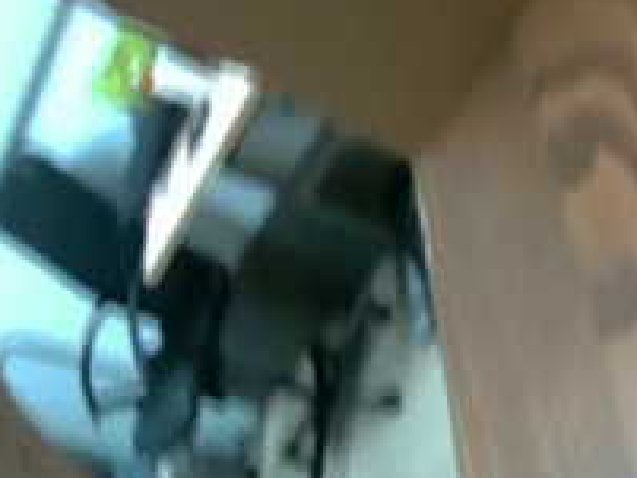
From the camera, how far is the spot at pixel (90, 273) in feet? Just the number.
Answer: 7.8
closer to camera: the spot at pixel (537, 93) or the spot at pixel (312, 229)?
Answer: spot at pixel (537, 93)
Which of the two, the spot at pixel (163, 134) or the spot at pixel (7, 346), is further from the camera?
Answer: spot at pixel (7, 346)
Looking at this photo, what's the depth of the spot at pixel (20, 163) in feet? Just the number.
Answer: 7.8
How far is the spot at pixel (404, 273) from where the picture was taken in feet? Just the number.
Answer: 8.2
